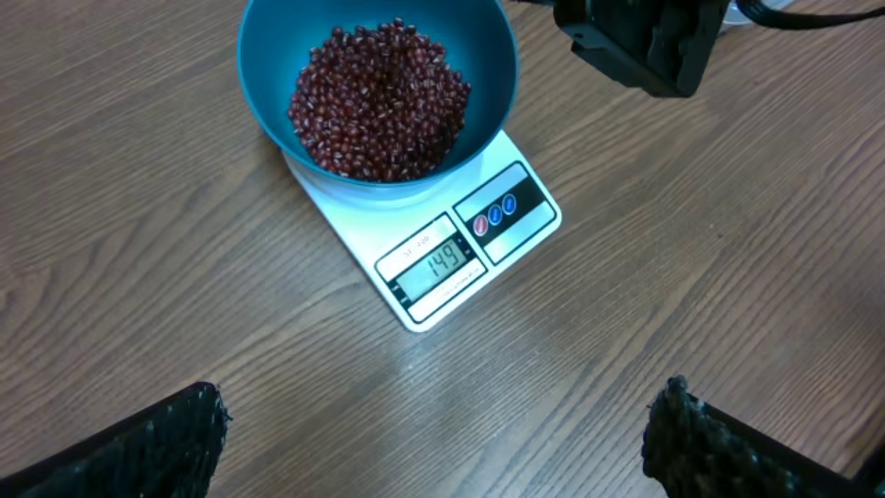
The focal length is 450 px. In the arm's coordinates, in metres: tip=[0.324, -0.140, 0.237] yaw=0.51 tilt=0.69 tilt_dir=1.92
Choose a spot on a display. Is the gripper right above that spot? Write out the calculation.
Display: pixel (437, 264)
Where the gripper would land: (398, 368)
Offset right in the picture ≈ 0.025 m
Offset up in the picture ≈ 0.075 m
Picture right, in the arm's axes = (cos(yaw), sin(yaw)) = (cos(0.51), sin(0.51)) = (0.873, 0.488)
Picture up, in the arm's axes = (-sin(yaw), cos(yaw)) = (-0.488, 0.873)
Move = offset right · picture right + offset up · picture up = 0.025 · (0.873, 0.488) + 0.075 · (-0.488, 0.873) = (-0.015, 0.078) m
Goal = tip + move = (0.324, -0.140) + (-0.015, 0.078) = (0.309, -0.062) m
Length of the move = √((-0.015)² + 0.078²) = 0.079 m
Lined up (within 0.02 m)? 0.079 ≥ 0.02, so no
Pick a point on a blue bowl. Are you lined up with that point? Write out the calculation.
Blue bowl: pixel (286, 26)
Where the gripper would land: (398, 368)
Offset right in the picture ≈ -0.083 m
Offset up in the picture ≈ 0.218 m
Picture right, in the arm's axes = (cos(yaw), sin(yaw)) = (cos(0.51), sin(0.51)) = (0.873, 0.488)
Picture up, in the arm's axes = (-sin(yaw), cos(yaw)) = (-0.488, 0.873)
Move = offset right · picture right + offset up · picture up = -0.083 · (0.873, 0.488) + 0.218 · (-0.488, 0.873) = (-0.179, 0.150) m
Goal = tip + move = (0.324, -0.140) + (-0.179, 0.150) = (0.145, 0.010) m
Length of the move = √((-0.179)² + 0.150²) = 0.234 m
Lined up (within 0.02 m)? 0.234 ≥ 0.02, so no
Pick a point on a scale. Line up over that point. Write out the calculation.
Scale: pixel (434, 235)
Where the gripper would land: (398, 368)
Offset right in the picture ≈ 0.023 m
Offset up in the picture ≈ 0.096 m
Picture right, in the arm's axes = (cos(yaw), sin(yaw)) = (cos(0.51), sin(0.51)) = (0.873, 0.488)
Picture up, in the arm's axes = (-sin(yaw), cos(yaw)) = (-0.488, 0.873)
Move = offset right · picture right + offset up · picture up = 0.023 · (0.873, 0.488) + 0.096 · (-0.488, 0.873) = (-0.027, 0.095) m
Goal = tip + move = (0.324, -0.140) + (-0.027, 0.095) = (0.297, -0.045) m
Length of the move = √((-0.027)² + 0.095²) = 0.099 m
Already lined up (within 0.02 m)? 0.099 ≥ 0.02, so no
